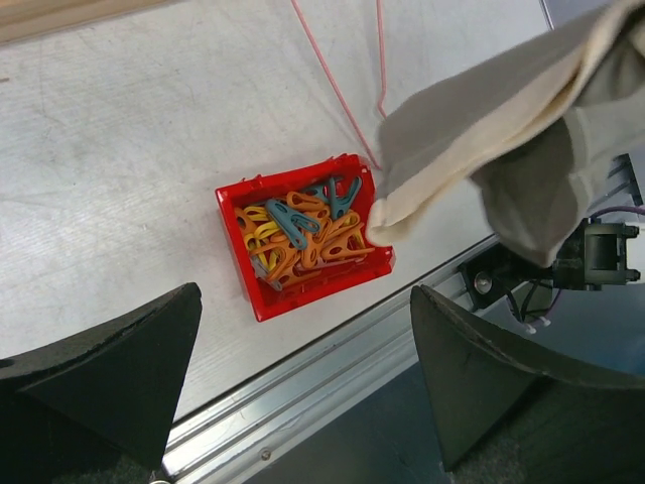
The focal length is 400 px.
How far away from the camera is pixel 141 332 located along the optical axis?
0.10m

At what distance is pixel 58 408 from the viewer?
70 millimetres

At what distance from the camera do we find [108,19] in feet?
1.22

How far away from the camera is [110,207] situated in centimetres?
36.7

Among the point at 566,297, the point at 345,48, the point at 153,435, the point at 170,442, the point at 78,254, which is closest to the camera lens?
the point at 153,435

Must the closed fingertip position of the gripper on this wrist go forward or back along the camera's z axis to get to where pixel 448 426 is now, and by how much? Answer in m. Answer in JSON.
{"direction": "back", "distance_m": 0.043}

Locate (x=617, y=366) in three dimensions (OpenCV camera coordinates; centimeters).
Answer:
(48.2, 19.4, 63.5)

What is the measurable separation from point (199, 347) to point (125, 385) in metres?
0.32

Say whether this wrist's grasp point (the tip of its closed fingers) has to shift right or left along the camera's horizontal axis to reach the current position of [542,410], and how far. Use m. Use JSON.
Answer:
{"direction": "right", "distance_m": 0.040}

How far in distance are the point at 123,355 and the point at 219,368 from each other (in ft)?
1.07

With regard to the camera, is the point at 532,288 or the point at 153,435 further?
the point at 532,288

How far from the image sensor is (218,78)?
411mm

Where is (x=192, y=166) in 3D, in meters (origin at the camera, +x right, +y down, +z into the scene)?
(-0.128, -0.080, 0.398)

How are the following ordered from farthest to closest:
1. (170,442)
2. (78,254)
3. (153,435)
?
(170,442)
(78,254)
(153,435)

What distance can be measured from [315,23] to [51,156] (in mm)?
314

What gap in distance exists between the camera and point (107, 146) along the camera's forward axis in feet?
1.21

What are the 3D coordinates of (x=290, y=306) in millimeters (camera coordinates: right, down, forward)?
(-26, 52, 348)

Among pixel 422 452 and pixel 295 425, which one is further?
pixel 422 452

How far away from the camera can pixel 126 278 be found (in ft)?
1.21

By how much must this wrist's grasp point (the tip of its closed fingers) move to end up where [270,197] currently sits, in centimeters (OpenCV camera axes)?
(-4.3, -6.5, 23.6)

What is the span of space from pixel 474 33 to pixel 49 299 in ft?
1.99

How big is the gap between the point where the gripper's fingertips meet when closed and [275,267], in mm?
240

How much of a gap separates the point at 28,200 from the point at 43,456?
354 mm

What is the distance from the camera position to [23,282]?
339mm

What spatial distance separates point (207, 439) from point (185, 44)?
398mm

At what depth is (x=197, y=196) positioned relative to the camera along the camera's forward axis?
1.306 feet

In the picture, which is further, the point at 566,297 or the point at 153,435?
the point at 566,297
